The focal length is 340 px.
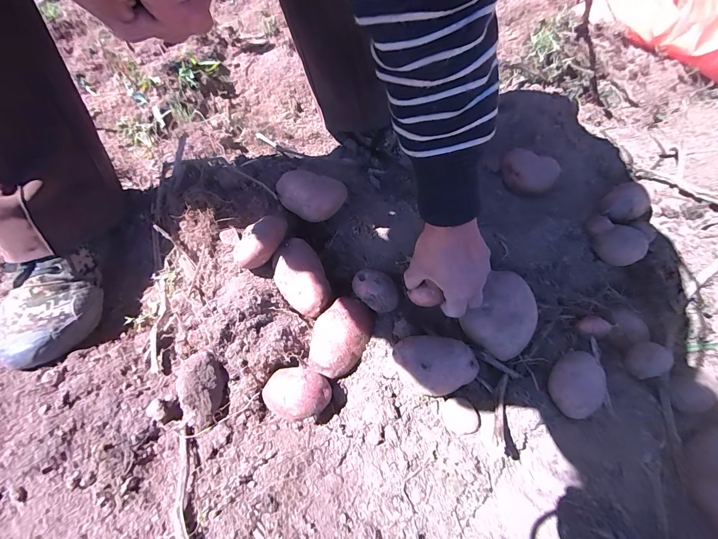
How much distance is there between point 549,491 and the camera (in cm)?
31.9

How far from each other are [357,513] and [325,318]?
0.19m

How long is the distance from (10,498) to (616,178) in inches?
31.85

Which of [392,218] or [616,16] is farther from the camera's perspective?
[616,16]

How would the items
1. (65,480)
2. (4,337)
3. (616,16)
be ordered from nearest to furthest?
(65,480)
(4,337)
(616,16)

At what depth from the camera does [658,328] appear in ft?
1.34

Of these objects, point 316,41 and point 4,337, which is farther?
point 316,41

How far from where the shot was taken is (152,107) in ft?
1.99

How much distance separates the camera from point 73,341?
358mm

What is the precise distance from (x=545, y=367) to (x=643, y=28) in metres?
0.75

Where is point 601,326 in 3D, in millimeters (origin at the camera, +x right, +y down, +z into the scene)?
(290, 68, 403)

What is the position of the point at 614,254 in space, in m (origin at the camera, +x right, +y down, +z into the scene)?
(0.325, -0.019, 0.429)

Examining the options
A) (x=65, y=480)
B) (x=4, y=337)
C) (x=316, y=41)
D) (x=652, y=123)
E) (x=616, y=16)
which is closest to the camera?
(x=65, y=480)

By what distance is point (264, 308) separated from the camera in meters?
0.37

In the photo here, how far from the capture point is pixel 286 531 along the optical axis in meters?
0.28

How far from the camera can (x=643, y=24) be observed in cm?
67.2

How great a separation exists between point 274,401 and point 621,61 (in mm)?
869

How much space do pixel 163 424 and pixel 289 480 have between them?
139mm

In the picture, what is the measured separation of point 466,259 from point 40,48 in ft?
1.52

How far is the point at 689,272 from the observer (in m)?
0.42

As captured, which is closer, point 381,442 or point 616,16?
point 381,442

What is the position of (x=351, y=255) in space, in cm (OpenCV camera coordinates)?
(-1.0, -1.8, 43.7)

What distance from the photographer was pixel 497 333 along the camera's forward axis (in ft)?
1.22
